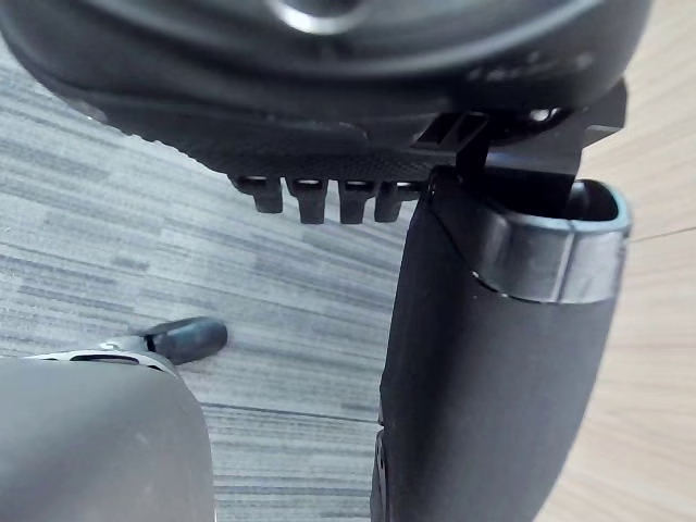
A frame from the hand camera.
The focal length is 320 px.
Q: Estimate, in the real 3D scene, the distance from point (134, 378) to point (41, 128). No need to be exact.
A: Looks like 61 cm.
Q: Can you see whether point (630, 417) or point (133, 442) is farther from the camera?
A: Point (630, 417), I'd say.
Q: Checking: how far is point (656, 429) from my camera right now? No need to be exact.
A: Roughly 41 cm.
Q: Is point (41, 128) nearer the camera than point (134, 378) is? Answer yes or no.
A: no
